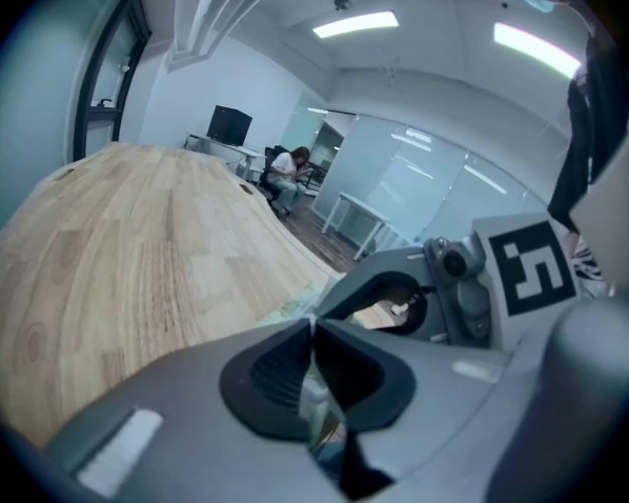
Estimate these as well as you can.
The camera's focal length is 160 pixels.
The distance between the lens and the surface at (329, 109) is 3.20 m.
In camera coordinates, the seated person located at (284, 169) has a depth of 2.02 m.
The distance between the lens and the dark monitor located at (230, 125) is 1.64 m.
The camera's distance to the surface at (450, 287) comes out to 0.10 m.
